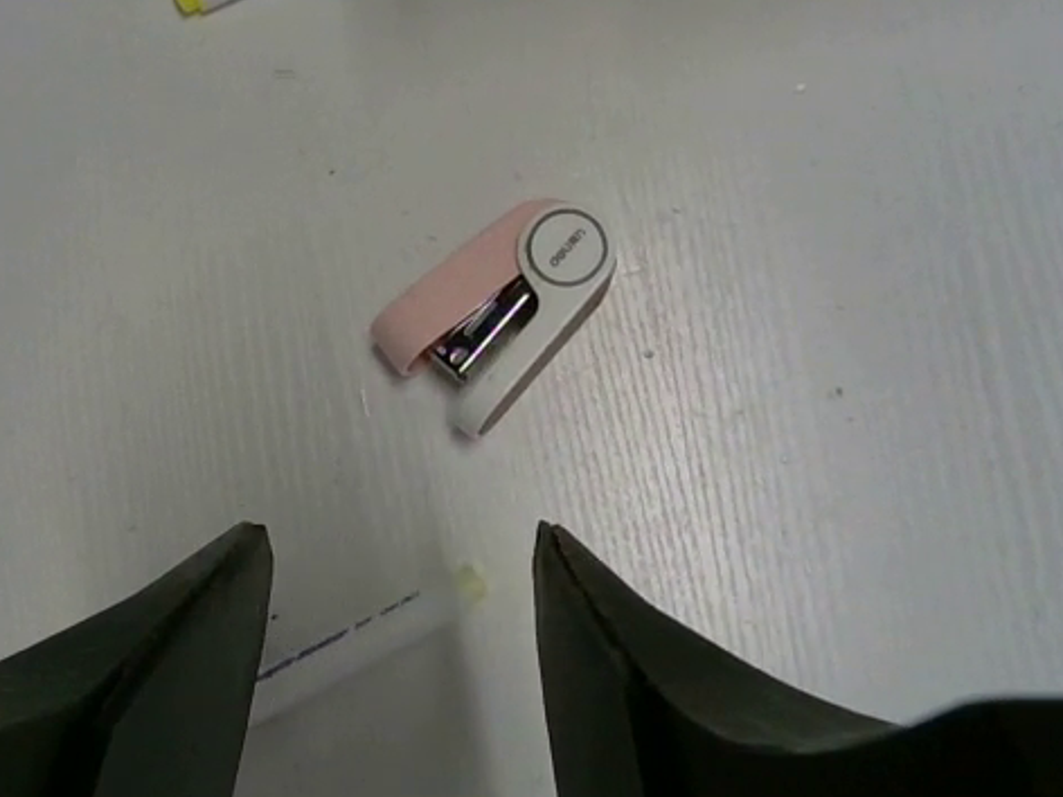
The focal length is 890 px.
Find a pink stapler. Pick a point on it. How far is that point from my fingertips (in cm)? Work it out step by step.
Where the fingertips would meet: at (400, 546), depth ~ 14.9 cm
Pink stapler: at (494, 311), depth ~ 23.6 cm
Ahead = object depth - fingertip depth = 23.6 - 14.9 = 8.7 cm
Right of the fingertips ~ 2.2 cm
Down from the fingertips ~ -5.3 cm
Total distance = sqrt(ahead**2 + right**2 + down**2) = sqrt(8.7**2 + 2.2**2 + (-5.3)**2) = 10.4 cm
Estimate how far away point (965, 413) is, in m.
0.245
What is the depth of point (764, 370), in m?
0.250
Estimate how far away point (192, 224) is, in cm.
26.6
